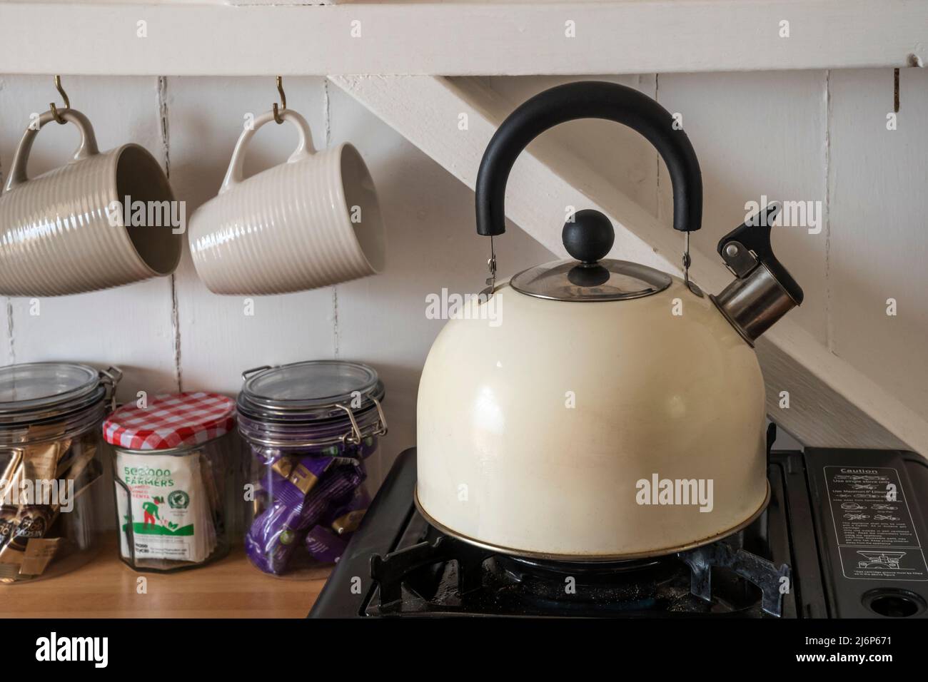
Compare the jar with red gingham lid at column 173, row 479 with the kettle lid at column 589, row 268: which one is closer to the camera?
the kettle lid
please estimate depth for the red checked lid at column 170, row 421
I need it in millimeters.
about 945mm
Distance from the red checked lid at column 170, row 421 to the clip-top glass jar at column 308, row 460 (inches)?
about 3.6in
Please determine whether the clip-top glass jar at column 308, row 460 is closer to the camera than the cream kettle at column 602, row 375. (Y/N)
N
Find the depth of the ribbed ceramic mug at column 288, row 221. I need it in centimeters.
about 88.7cm
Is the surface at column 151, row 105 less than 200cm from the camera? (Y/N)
Y
